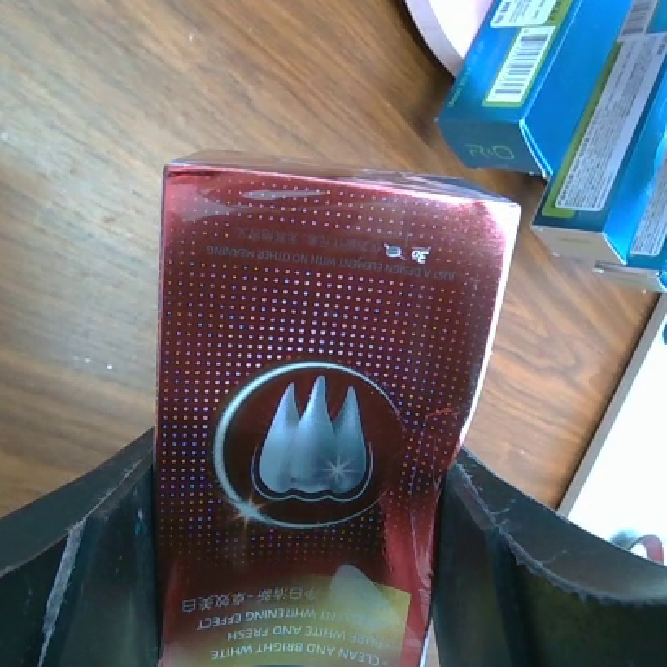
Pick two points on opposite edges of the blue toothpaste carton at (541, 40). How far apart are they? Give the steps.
True size ≈ 6.1 cm
Endpoints: (487, 15), (601, 68)
Size in the image = √((601 − 487)² + (68 − 15)²) = 126 px
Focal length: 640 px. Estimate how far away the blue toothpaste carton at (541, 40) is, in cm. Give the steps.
Depth = focal length × true size / size in the image = 640 × 6.1 / 126 = 31.0 cm
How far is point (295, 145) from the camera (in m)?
0.293
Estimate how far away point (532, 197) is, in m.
0.431
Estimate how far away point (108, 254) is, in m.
0.245
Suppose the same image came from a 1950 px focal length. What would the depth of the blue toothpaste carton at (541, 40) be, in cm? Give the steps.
Depth = focal length × true size / size in the image = 1950 × 6.1 / 126 = 94.4 cm
